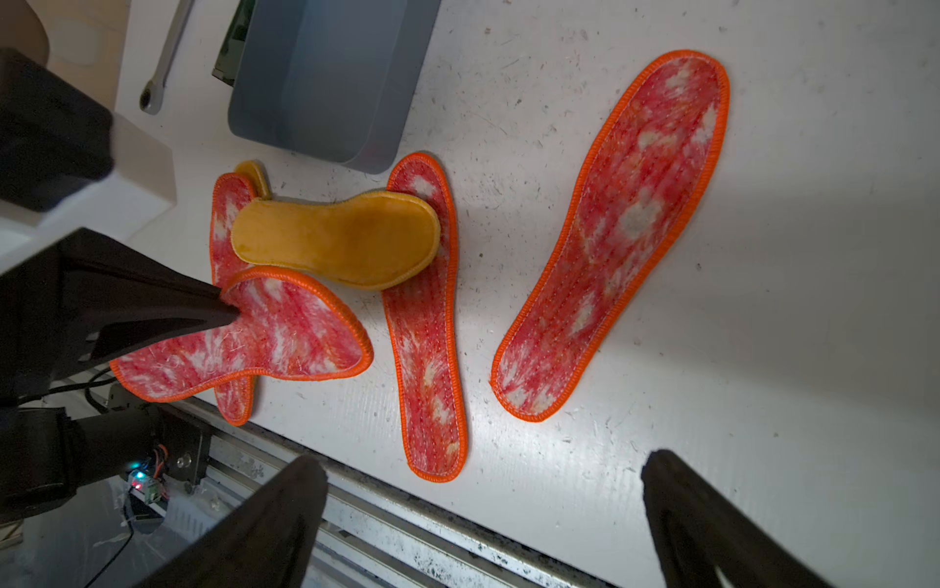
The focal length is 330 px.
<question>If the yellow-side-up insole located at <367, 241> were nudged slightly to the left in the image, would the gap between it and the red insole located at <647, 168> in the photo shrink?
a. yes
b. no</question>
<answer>b</answer>
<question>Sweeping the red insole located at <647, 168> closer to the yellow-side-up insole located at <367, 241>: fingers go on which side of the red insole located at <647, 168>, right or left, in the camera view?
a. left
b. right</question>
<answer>b</answer>
